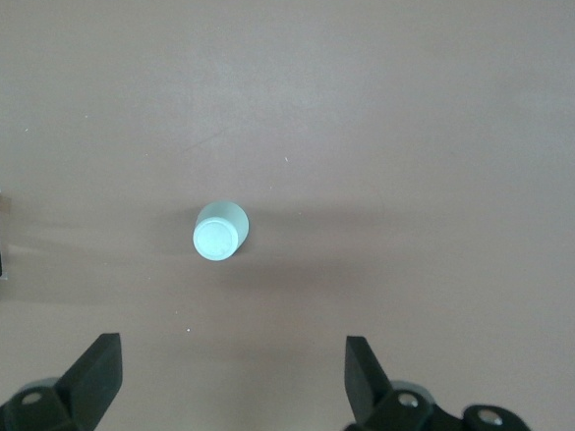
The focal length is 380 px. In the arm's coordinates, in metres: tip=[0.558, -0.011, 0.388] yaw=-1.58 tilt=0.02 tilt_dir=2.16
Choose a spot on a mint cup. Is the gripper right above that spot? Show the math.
Mint cup: at (221, 231)
Going straight down, the gripper lands at: (258, 213)
Offset right in the picture ≈ -0.043 m
Offset up in the picture ≈ -0.009 m
Picture right, in the arm's axes = (cos(yaw), sin(yaw)) = (cos(-1.58), sin(-1.58)) = (-0.009, -1.000)
Picture up, in the arm's axes = (-sin(yaw), cos(yaw)) = (1.000, -0.009)
Move = offset right × picture right + offset up × picture up = -0.043 × (-0.009, -1.000) + (-0.009) × (1.000, -0.009) = (-0.009, 0.043) m
Target = tip + move = (0.558, -0.011) + (-0.009, 0.043) = (0.549, 0.032) m
Distance to move = √((-0.009)² + 0.043²) = 0.044 m
Lined up (within 0.02 m)? 0.044 ≥ 0.02, so no
